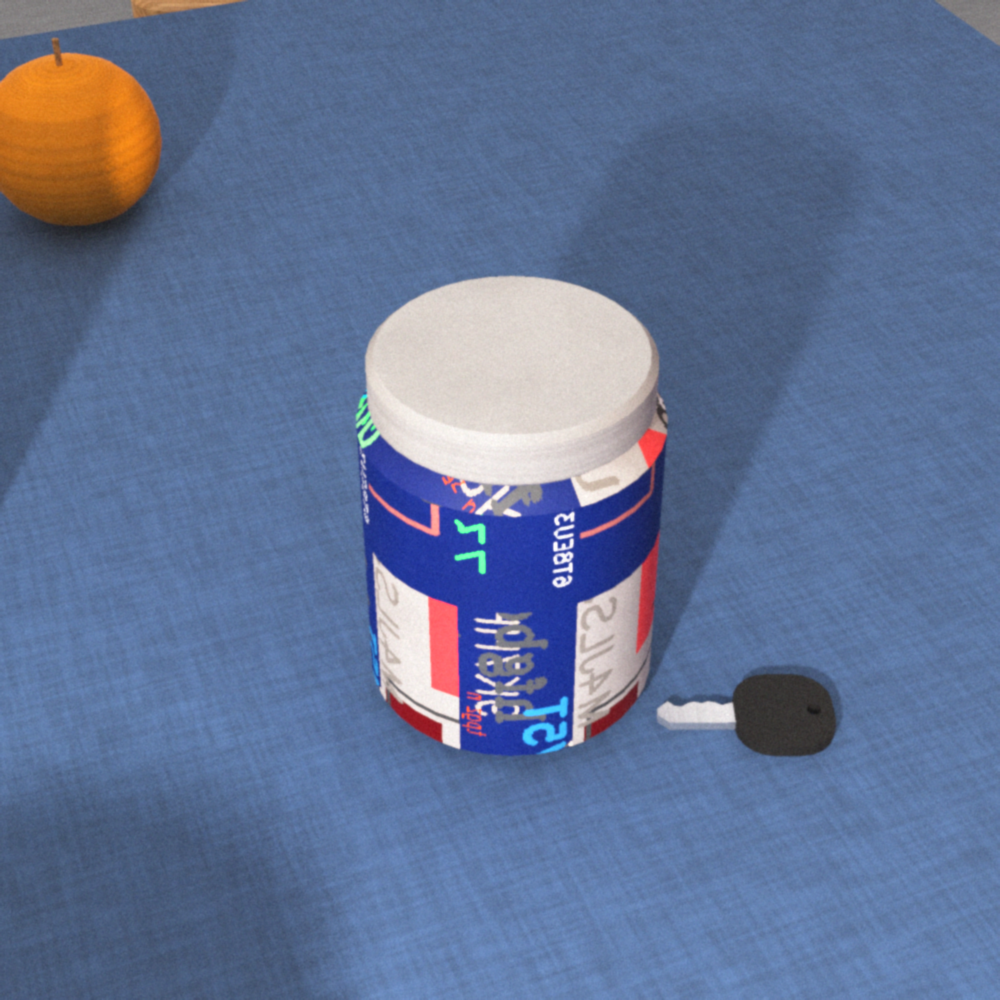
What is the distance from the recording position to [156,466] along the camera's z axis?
1.853 feet

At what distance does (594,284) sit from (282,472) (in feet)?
0.504

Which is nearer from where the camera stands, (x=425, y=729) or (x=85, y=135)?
(x=425, y=729)

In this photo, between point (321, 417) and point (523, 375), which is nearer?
point (523, 375)

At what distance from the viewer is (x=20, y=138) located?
0.641 meters

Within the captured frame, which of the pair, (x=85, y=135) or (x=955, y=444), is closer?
(x=955, y=444)

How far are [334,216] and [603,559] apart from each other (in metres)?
0.304

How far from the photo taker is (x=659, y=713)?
1.560ft

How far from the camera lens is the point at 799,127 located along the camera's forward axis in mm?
745

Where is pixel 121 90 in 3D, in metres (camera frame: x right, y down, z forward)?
(-0.141, -0.153, 0.653)

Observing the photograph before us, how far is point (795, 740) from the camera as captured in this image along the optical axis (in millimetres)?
467

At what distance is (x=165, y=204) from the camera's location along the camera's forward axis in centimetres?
69.5

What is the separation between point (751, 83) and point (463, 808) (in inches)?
17.14

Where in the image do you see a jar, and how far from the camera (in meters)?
(511, 512), 0.408 meters

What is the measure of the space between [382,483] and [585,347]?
60 millimetres

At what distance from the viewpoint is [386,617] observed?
45.2 cm

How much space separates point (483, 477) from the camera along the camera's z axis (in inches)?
15.96

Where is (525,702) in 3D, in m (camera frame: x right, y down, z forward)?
(0.007, 0.052, 0.448)
